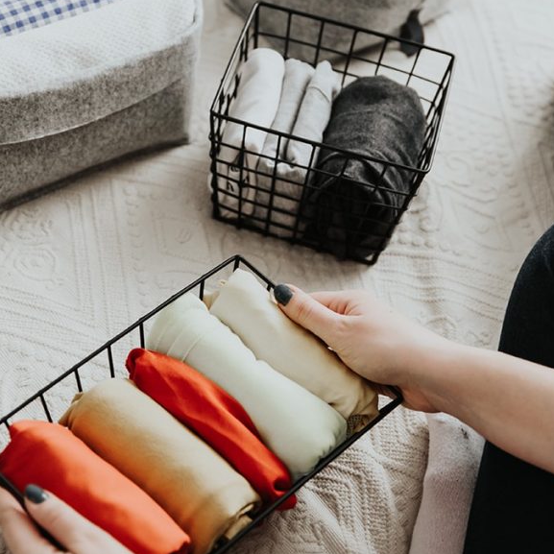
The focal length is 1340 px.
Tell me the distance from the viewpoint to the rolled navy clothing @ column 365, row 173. 132.0 cm.
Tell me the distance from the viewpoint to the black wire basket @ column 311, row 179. 134.0 cm.
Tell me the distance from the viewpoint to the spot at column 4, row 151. 132.5 cm.
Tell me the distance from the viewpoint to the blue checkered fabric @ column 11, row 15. 135.9 cm.
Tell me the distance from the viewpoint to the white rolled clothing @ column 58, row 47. 132.7 cm.
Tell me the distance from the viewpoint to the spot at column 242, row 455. 109.9 cm.
